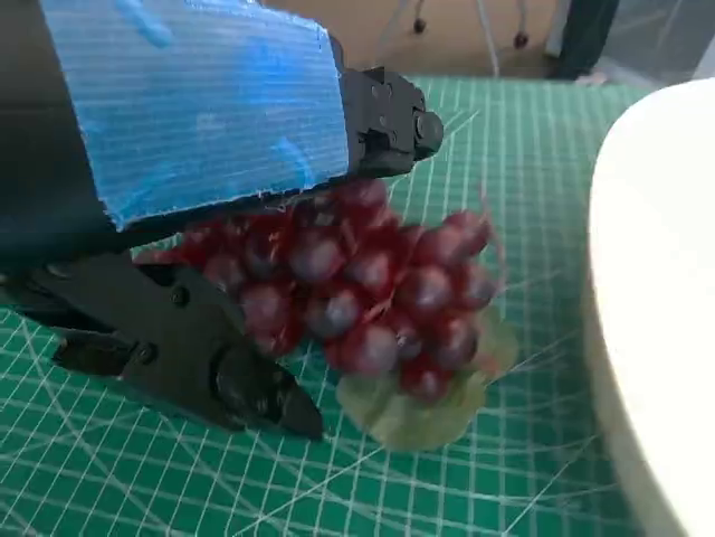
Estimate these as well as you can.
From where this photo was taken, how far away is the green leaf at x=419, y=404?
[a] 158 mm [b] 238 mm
[a] 158 mm
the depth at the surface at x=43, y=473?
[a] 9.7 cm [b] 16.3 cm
[b] 16.3 cm
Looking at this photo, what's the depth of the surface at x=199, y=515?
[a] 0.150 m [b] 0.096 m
[a] 0.150 m
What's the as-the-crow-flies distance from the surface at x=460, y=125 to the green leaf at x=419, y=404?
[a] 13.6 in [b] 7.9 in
[b] 7.9 in
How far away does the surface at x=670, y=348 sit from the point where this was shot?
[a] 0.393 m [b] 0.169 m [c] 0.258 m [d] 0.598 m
[b] 0.169 m
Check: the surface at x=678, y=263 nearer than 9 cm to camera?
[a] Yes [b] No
[b] No
